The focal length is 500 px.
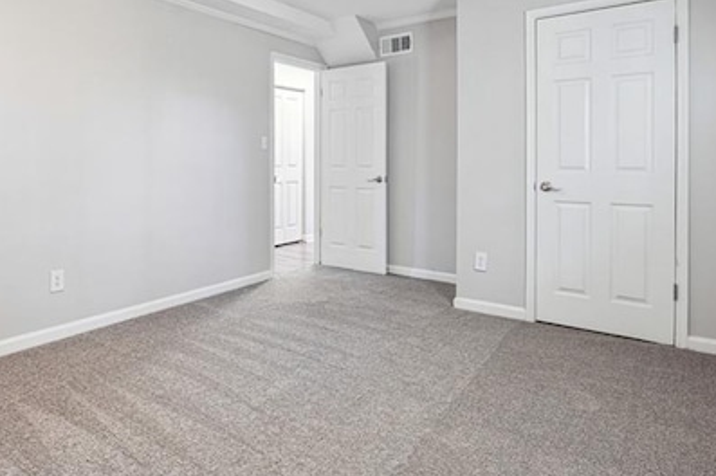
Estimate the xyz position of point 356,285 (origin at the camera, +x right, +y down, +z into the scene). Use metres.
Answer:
(-0.04, 0.40, 4.52)

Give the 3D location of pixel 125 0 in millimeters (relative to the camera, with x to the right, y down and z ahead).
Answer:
(-1581, -1610, 3133)

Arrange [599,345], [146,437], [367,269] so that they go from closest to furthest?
1. [146,437]
2. [599,345]
3. [367,269]

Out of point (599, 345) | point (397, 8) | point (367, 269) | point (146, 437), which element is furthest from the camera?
point (367, 269)

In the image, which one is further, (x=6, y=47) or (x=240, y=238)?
(x=240, y=238)

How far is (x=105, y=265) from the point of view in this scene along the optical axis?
3246mm

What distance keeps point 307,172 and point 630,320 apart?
4797mm

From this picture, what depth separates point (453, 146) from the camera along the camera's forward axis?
4.54 metres

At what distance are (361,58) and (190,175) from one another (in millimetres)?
2153

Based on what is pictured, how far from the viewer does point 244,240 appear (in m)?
4.35

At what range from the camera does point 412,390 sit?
2546mm

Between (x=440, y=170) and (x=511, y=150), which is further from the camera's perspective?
(x=440, y=170)

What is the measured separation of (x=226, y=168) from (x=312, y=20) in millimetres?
1571

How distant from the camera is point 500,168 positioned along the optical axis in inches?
141

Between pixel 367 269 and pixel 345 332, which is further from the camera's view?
pixel 367 269

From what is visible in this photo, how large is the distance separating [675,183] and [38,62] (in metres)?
3.78

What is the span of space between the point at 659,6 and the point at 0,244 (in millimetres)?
4024

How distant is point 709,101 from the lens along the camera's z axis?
2.94 meters

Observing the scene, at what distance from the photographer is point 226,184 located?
13.5ft

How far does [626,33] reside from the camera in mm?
3095

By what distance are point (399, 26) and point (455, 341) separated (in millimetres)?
3010

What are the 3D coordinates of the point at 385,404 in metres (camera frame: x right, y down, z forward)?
(0.11, 0.73, 2.39)

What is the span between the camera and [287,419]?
2.23 meters
